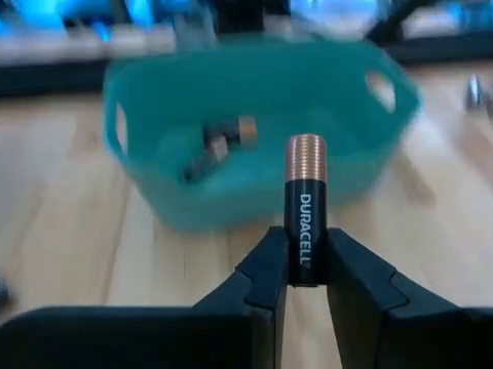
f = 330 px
Q1. which one is shorter in length in real life, the teal bin at (289, 82) or the copper-topped battery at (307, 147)?
A1. the copper-topped battery

Q2. quick depth q: does the teal bin at (289, 82) need to go farther from the cam or closer to the cam to get to the copper-topped battery?
A2. closer

Q3. Starting at the copper-topped battery in the picture, would you move down or up to reach the teal bin at (289, 82)?
A3. up

